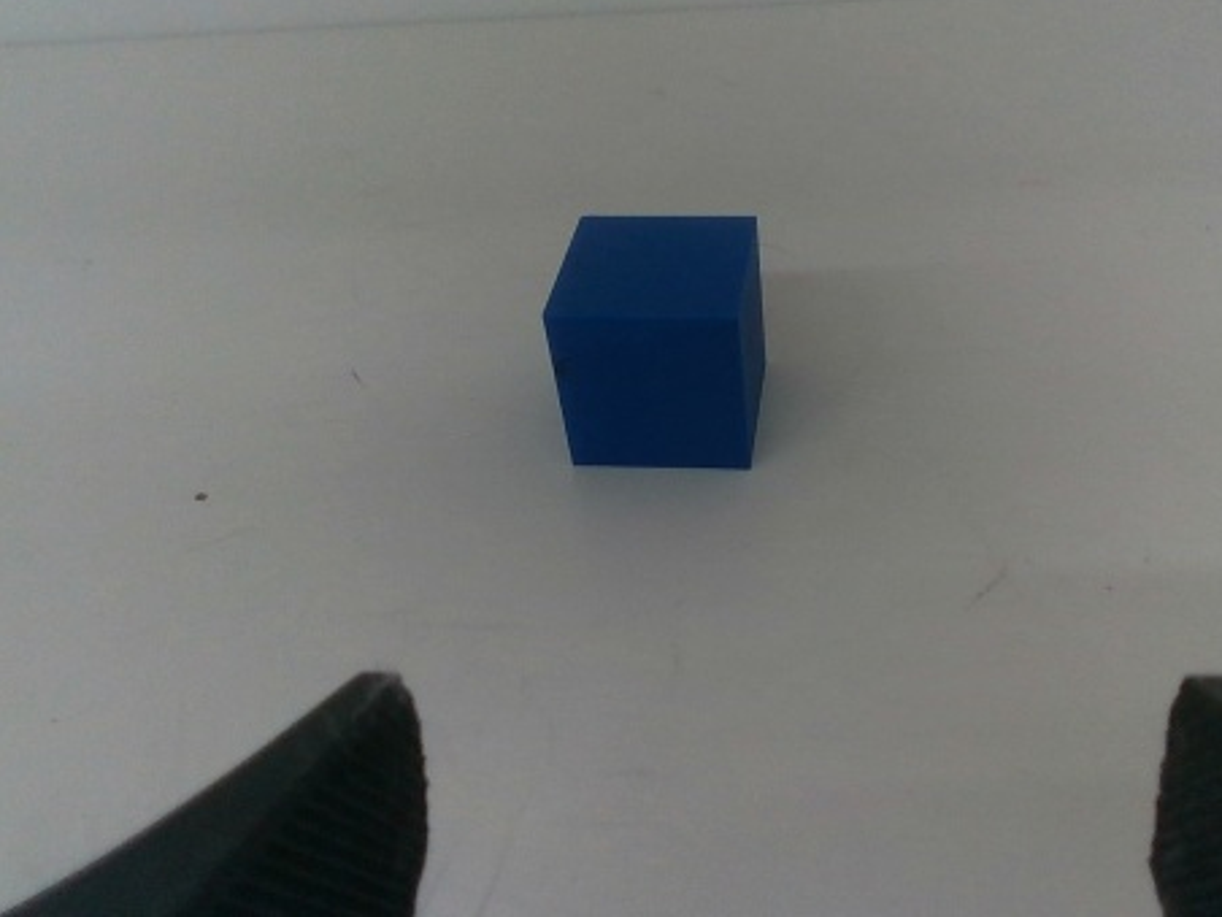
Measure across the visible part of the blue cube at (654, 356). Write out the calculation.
True size ≈ 6.9 cm
Endpoints: (654, 217), (654, 466)
Size in the image = 466 − 217 = 249 px
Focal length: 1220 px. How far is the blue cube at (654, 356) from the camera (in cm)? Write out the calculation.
Distance = focal length × true size / size in the image = 1220 × 6.9 / 249 = 33.8 cm
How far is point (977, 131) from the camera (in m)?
0.483
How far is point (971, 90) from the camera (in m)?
0.514
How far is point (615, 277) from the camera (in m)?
0.321
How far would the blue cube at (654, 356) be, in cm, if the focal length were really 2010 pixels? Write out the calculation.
Distance = focal length × true size / size in the image = 2010 × 6.9 / 249 = 55.7 cm
